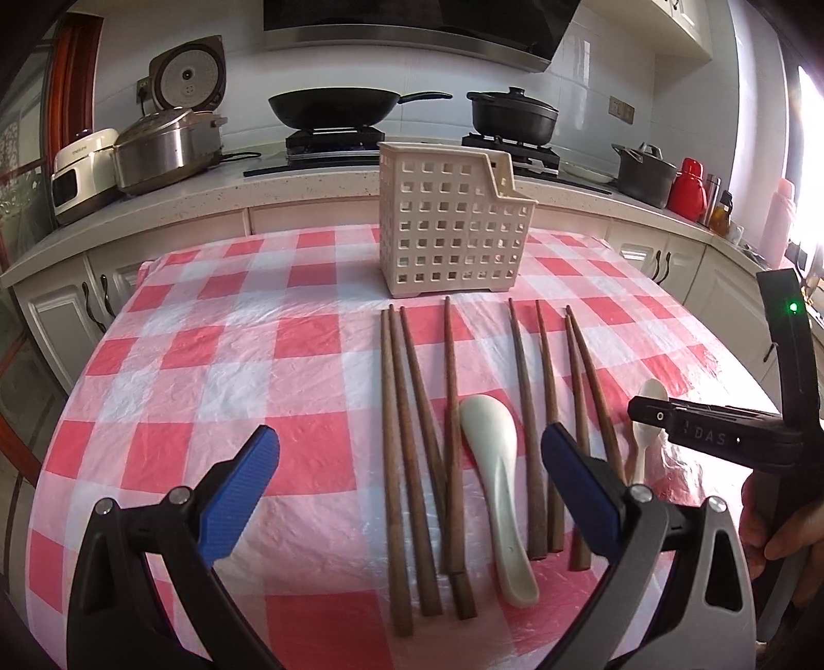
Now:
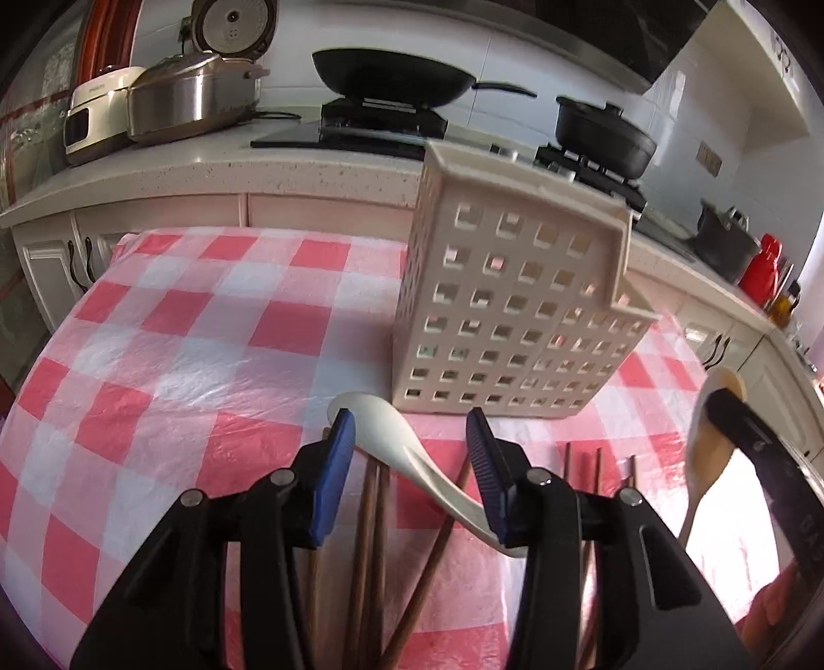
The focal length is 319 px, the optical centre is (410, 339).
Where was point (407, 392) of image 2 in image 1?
[399, 278]
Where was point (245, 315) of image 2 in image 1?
[277, 275]
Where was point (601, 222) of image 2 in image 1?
[474, 154]
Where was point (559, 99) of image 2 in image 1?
[469, 95]
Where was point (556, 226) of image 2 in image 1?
[451, 161]
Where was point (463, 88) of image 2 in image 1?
[391, 104]
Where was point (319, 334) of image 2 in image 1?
[332, 274]
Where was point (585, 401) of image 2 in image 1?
[515, 273]
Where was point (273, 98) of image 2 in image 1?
[233, 142]
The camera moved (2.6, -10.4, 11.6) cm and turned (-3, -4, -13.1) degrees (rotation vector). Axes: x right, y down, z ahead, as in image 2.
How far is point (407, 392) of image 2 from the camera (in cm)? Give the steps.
Same point in image 1: (399, 278)
Lens distortion: small
With the camera's turn undone = (399, 278) rotated by (3, 4, 13.1) degrees = (437, 262)
Parallax in y = 262 - 392 = -130 px
Pixels from centre = 262 - 339 = -77 px
Depth = (focal length · move down - pixels from centre · move ahead) / parallax = (319 · (-10.4) - (-77) · 11.6) / (-130) = (-3317.6 - (-893.2)) / (-130) = -2424.4 / (-130) = 18.6 cm
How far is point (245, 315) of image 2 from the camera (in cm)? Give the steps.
Same point in image 1: (277, 275)
Lens distortion: too large to triangulate
Depth by eye ≈ 23.6 cm
